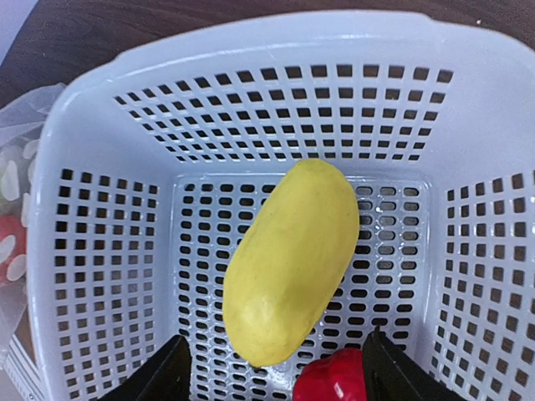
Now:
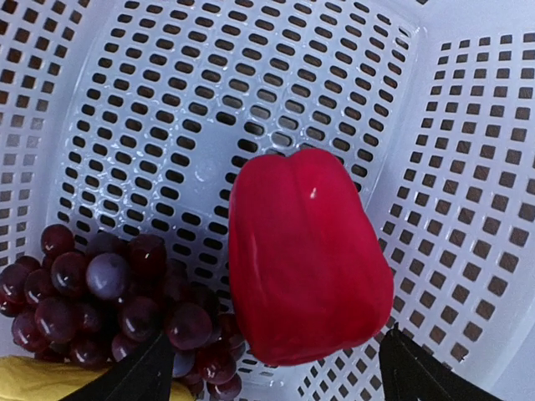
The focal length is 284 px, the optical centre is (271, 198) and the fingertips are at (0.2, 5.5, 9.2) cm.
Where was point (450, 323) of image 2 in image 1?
out of view
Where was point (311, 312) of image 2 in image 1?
out of view
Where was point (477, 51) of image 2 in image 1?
[476, 201]
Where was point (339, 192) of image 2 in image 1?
[356, 387]
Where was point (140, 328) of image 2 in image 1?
out of view
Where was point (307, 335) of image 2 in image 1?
out of view
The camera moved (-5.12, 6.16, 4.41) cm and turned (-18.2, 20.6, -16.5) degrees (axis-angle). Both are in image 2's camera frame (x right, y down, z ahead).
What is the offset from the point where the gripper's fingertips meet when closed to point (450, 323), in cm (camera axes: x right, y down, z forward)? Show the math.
In image 1: out of view, so can't triangulate
Depth by eye ≈ 9.8 cm
Right of the camera ≈ 7.8 cm
Down from the camera ≈ 5.4 cm
From the fingertips = (right, down, depth) - fingertips = (7.8, 5.4, 9.8) - (0.2, 5.5, 9.2) = (7.6, -0.1, 0.6) cm
Between the fingers? no
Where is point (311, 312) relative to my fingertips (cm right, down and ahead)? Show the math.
In image 1: out of view, so can't triangulate
Depth by eye ≈ 9.5 cm
Right of the camera ≈ 1.4 cm
Down from the camera ≈ 4.0 cm
From the fingertips = (right, down, depth) - fingertips = (1.4, 4.0, 9.5) - (0.2, 5.5, 9.2) = (1.2, -1.5, 0.3) cm
Between the fingers? maybe
